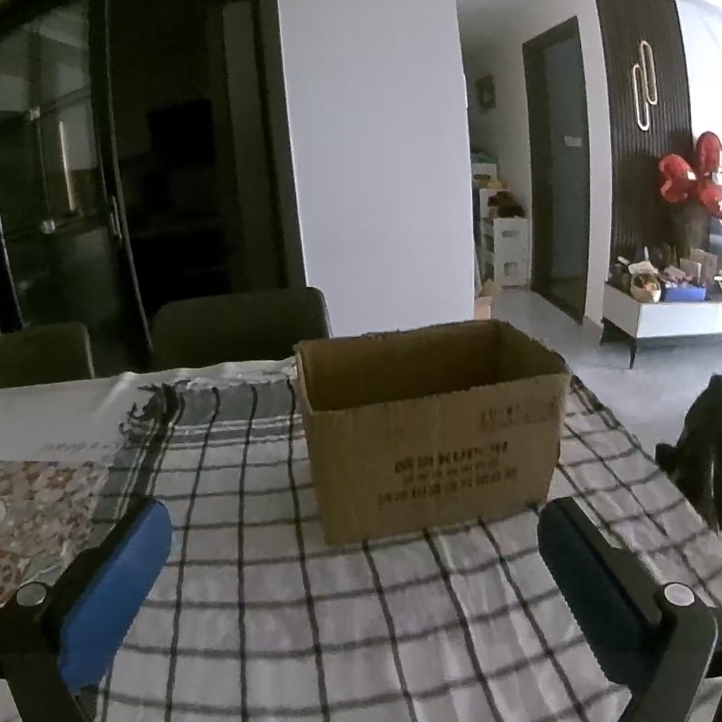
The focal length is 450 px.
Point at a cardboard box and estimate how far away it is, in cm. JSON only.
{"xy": [438, 426], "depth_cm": 34.8}
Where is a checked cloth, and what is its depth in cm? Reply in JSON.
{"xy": [288, 678], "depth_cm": 27.3}
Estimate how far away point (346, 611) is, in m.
0.33
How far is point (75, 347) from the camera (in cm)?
82.1
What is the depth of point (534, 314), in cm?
296.6
